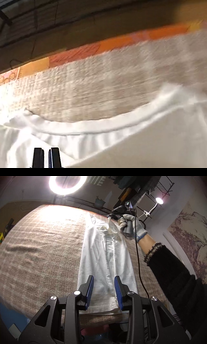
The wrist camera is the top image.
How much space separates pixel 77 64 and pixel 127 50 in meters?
0.06

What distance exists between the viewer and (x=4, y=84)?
27.1 cm

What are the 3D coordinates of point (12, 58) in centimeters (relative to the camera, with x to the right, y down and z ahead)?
(-40.3, -12.1, 82.3)

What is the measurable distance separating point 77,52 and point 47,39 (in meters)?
0.61

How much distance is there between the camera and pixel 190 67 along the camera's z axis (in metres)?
0.19

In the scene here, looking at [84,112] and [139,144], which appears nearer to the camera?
[139,144]

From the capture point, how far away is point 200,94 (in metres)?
0.17

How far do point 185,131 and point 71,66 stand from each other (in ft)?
0.50

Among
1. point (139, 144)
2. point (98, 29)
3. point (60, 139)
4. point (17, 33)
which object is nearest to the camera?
point (139, 144)

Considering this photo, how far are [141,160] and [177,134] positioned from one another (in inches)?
1.47

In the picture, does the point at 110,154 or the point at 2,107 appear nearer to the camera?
the point at 110,154

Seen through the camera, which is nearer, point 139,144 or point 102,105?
point 139,144

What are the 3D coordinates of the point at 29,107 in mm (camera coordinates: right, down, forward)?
(-90, 28, 228)

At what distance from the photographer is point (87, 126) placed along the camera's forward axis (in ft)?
0.62

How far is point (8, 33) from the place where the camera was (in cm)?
95.9

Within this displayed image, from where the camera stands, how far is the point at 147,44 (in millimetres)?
227

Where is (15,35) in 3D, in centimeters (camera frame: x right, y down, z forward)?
(-43.3, -25.8, 91.8)

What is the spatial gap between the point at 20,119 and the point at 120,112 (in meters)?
0.12

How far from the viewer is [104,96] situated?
0.674ft

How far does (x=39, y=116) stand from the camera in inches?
8.35

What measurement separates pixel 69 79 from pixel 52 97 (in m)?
0.03

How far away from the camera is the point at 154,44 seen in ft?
0.73

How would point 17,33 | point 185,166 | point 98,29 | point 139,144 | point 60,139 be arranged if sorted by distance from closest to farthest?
1. point 185,166
2. point 139,144
3. point 60,139
4. point 98,29
5. point 17,33
